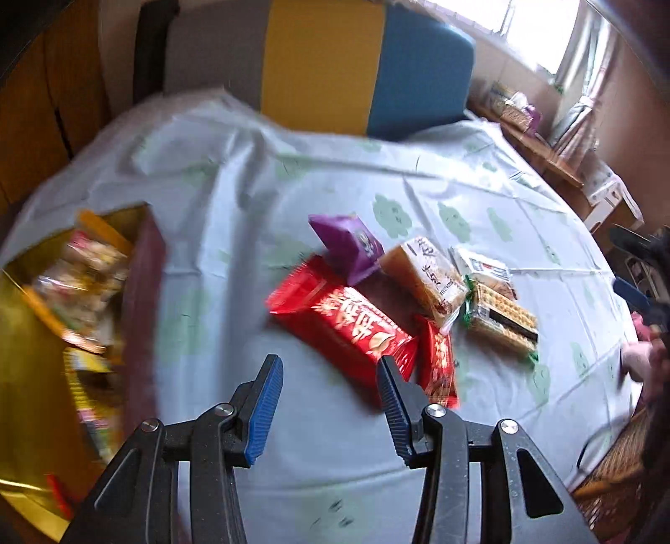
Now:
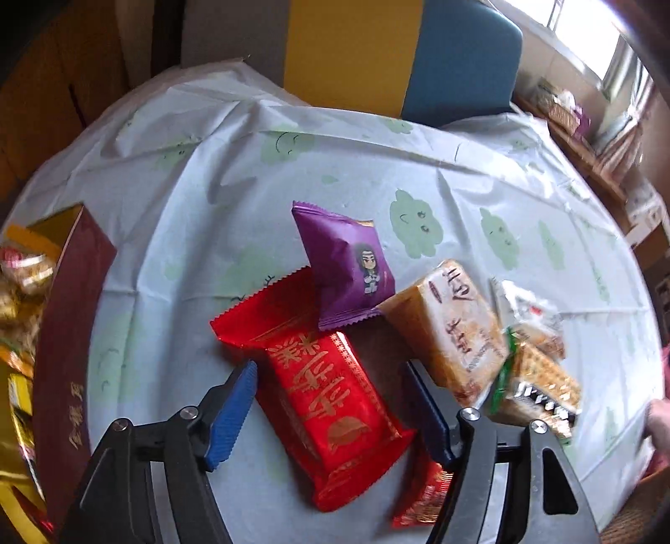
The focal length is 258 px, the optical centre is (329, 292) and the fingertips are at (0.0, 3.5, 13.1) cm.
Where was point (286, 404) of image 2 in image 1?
[335, 336]
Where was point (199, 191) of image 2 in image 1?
[232, 200]
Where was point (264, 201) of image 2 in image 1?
[287, 206]
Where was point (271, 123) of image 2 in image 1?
[276, 150]
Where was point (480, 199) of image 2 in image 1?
[437, 196]
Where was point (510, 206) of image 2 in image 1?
[462, 199]
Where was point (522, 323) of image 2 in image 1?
[476, 273]
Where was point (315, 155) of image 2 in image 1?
[314, 173]
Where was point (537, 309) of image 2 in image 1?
[487, 265]
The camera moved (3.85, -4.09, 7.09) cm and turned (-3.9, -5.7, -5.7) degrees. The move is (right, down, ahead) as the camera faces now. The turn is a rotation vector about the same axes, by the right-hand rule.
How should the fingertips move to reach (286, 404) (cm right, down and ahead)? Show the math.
In image 1: (335, 336)
Lens distortion: too large to triangulate
Depth ≈ 10.7 cm
Right of the camera ≈ -1.9 cm
Down from the camera ≈ 5.0 cm
Offset = (right, down, depth) - fingertips = (-1.9, 5.0, 10.7) - (0.0, 3.5, 13.1) = (-1.9, 1.5, -2.4) cm
Would closing now pinch that exact spot? maybe
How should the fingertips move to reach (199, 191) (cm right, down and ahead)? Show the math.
In image 1: (232, 200)
Lens distortion: too large to triangulate
Depth ≈ 18.1 cm
Right of the camera ≈ -10.7 cm
Down from the camera ≈ -8.4 cm
Offset = (right, down, depth) - fingertips = (-10.7, -8.4, 18.1) - (0.0, 3.5, 13.1) = (-10.7, -11.9, 5.0) cm
Would closing now pinch that exact spot? no
